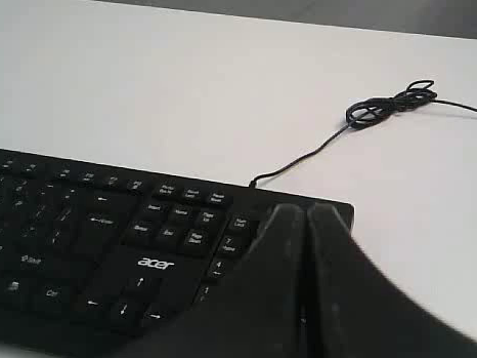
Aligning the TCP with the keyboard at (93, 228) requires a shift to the left.
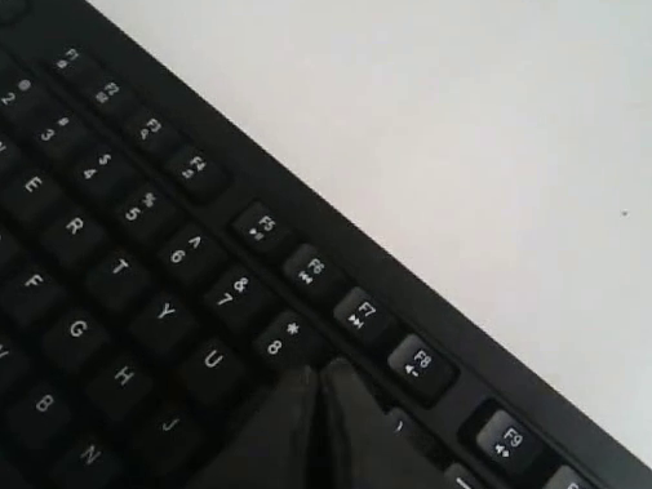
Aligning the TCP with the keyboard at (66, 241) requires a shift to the left.
